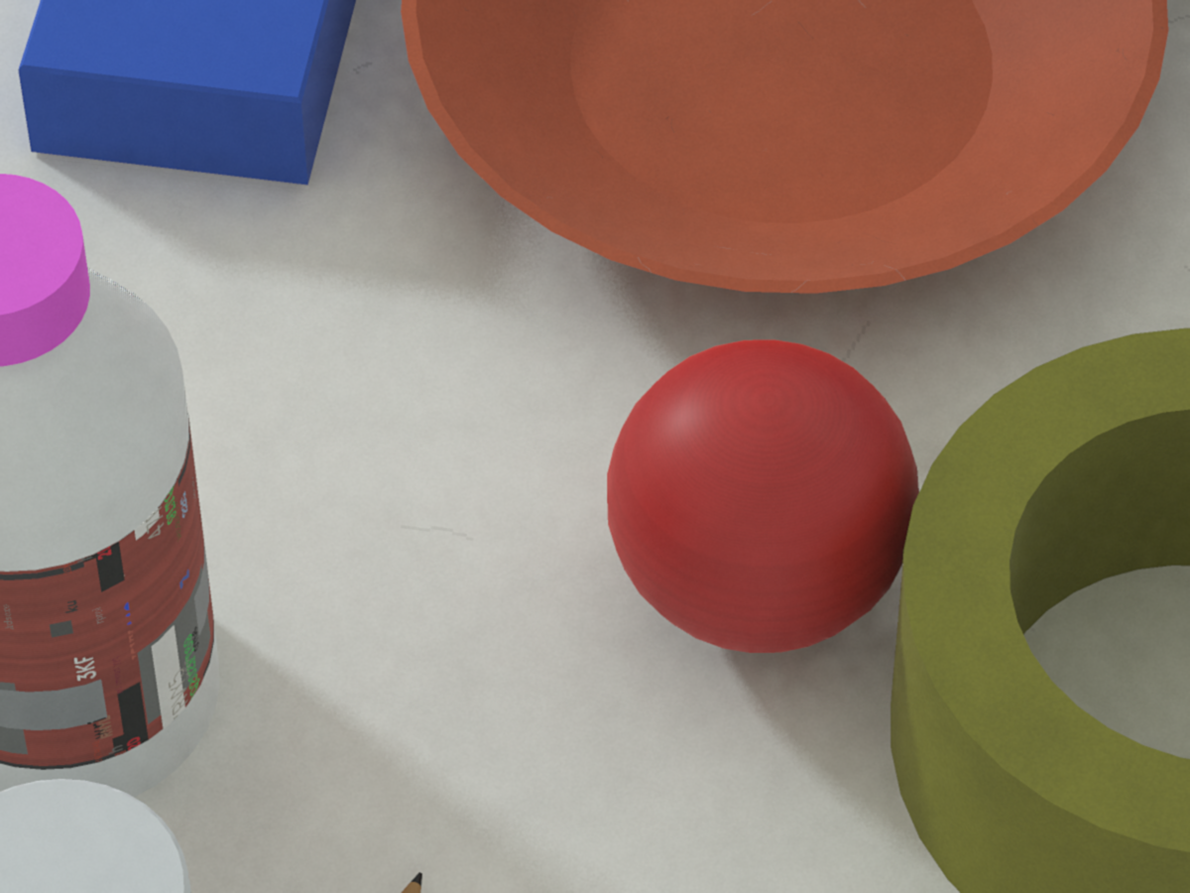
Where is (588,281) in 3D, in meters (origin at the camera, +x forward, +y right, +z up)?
(0.881, -0.001, 0.032)

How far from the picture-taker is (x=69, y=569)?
74.9 centimetres

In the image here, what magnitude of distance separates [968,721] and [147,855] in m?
0.141

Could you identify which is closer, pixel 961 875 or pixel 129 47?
pixel 961 875

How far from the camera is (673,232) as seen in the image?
87.3 centimetres

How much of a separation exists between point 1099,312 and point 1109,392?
0.075m

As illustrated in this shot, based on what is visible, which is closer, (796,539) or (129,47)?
(796,539)

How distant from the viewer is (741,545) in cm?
78.7

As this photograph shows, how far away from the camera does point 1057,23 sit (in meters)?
0.907

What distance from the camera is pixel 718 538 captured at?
2.583ft

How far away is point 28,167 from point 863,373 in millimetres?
174

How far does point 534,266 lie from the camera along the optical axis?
88.3 cm

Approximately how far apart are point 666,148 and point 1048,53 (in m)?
0.080

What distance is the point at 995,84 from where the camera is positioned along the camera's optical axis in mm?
906

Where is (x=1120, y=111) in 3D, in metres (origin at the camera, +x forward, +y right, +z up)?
(0.878, 0.103, 0.065)

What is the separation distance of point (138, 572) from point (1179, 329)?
0.195 m

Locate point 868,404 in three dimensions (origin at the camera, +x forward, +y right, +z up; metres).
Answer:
(0.799, 0.049, 0.008)

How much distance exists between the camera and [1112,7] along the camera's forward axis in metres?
0.900

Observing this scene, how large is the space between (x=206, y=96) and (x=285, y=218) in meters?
0.030

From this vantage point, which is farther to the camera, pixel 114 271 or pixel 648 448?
pixel 114 271

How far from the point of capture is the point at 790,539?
2.579 ft
